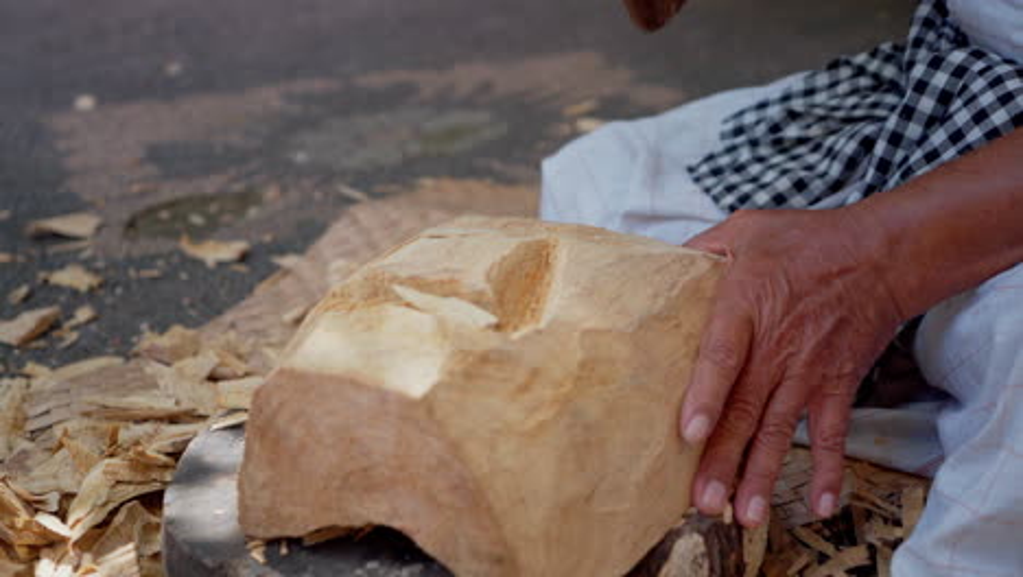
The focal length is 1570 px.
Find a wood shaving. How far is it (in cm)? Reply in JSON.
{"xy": [66, 226], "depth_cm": 100.4}
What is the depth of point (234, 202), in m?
1.066
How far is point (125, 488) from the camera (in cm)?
60.1
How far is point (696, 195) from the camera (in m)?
0.666
